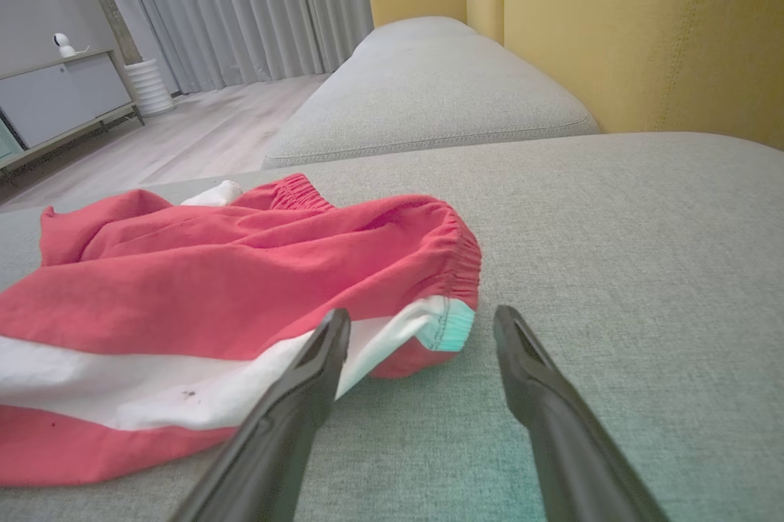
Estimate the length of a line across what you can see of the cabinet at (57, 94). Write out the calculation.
Real size ≈ 33.4 cm
Edges: (47, 66), (70, 130)
Size in the image = √((70 - 47)² + (130 - 66)²) = 68 px
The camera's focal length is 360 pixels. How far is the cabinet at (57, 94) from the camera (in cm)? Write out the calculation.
Depth = focal length × real size / size in the image = 360 × 33.4 / 68 = 176.8 cm
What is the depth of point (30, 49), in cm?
193.1
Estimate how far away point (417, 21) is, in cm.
197.3
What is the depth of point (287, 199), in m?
0.205
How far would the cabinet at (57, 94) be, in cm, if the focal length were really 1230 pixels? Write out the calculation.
Depth = focal length × real size / size in the image = 1230 × 33.4 / 68 = 604.1 cm
